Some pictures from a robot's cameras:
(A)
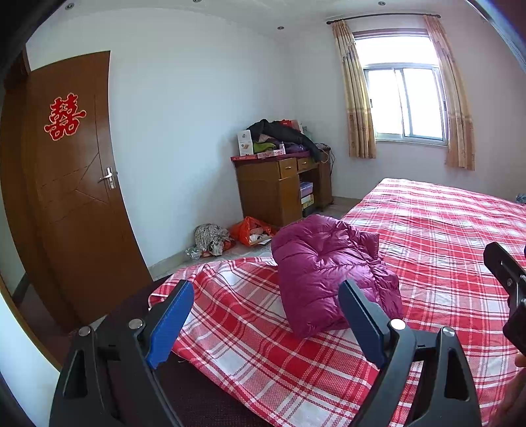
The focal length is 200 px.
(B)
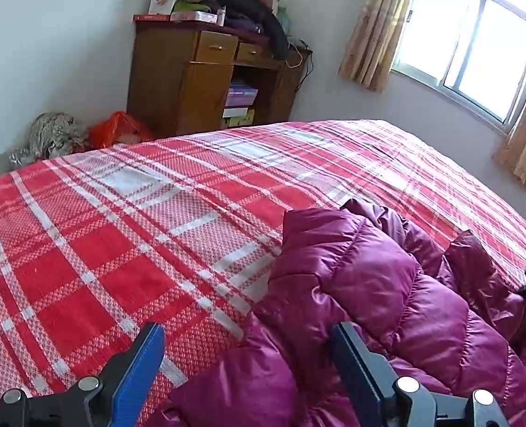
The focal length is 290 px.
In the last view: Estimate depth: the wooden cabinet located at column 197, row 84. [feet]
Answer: 4.3 ft.
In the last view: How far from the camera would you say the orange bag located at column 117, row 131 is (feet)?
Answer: 4.2 ft.
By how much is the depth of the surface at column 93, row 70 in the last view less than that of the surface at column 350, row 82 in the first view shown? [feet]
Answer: 1.5 ft.
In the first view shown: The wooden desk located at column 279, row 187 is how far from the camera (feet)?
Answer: 5.7 ft.
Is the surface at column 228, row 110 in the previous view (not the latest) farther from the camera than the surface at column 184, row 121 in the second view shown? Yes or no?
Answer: Yes.
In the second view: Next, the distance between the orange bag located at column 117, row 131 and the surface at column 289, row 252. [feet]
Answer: 4.7 ft.
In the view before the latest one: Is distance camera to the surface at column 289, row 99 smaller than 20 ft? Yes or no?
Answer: Yes.
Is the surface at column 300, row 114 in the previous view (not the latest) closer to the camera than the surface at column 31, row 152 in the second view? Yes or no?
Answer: No.
